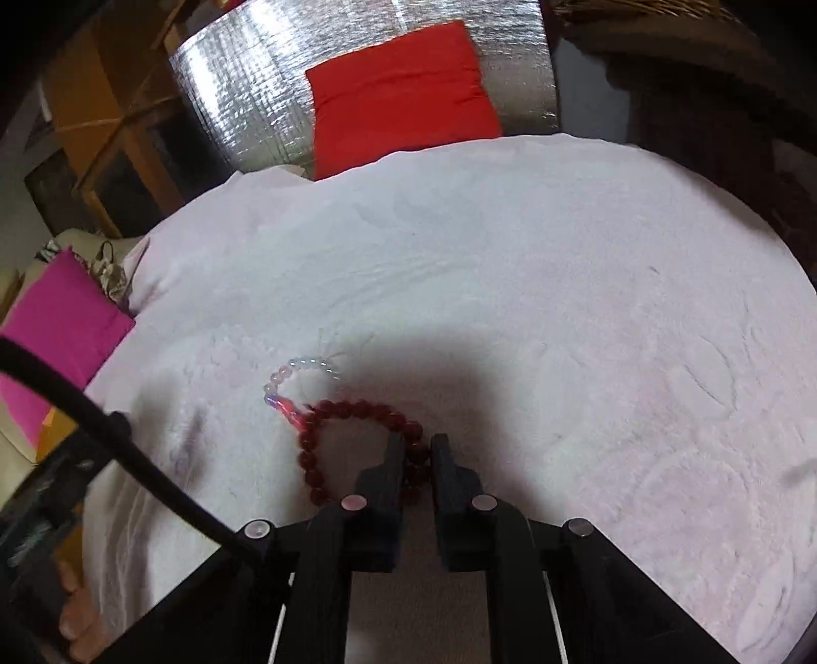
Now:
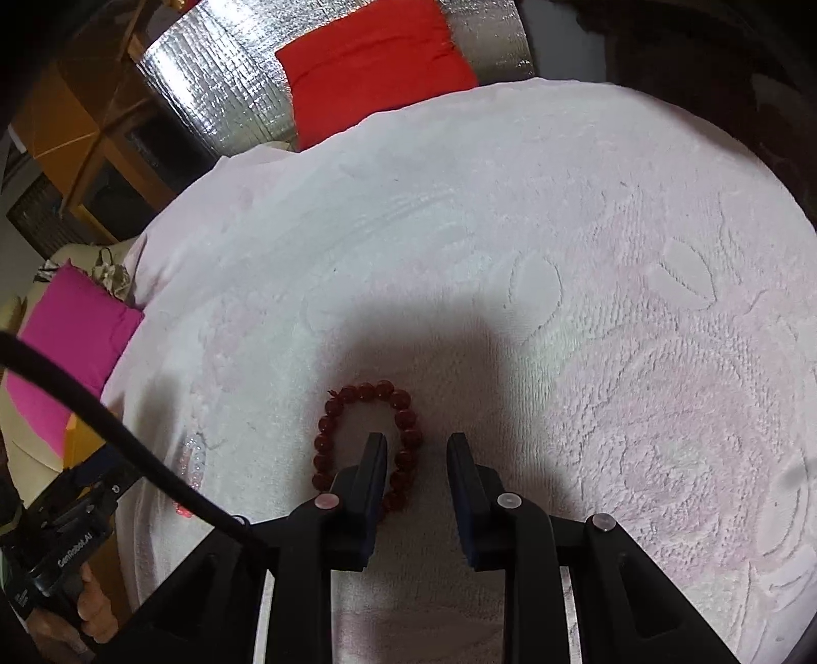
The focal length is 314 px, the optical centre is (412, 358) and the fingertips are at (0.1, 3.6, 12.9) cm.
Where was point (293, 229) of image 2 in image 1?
[298, 269]
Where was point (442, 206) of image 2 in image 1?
[462, 274]
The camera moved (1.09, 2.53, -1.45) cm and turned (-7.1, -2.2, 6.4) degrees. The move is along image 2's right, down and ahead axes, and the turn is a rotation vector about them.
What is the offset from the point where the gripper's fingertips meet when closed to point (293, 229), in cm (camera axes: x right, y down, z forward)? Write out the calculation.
Match in image 1: (298, 269)
Lens distortion: too large to triangulate
Estimated depth ≈ 27.3 cm
Right of the camera ≈ -11.7 cm
Down from the camera ≈ -12.7 cm
From the fingertips = (right, down, depth) − fingertips = (-11.7, -12.7, 27.3) − (0.1, 3.6, 12.9) = (-11.8, -16.3, 14.4) cm
Would the fingertips close on that exact spot? no
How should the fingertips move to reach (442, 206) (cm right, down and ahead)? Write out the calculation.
Match in image 1: (462, 274)
Lens distortion: too large to triangulate
Estimated depth ≈ 20.1 cm
Right of the camera ≈ 2.1 cm
Down from the camera ≈ -10.7 cm
From the fingertips = (right, down, depth) − fingertips = (2.1, -10.7, 20.1) − (0.1, 3.6, 12.9) = (2.0, -14.3, 7.2) cm
Would the fingertips close on that exact spot? no
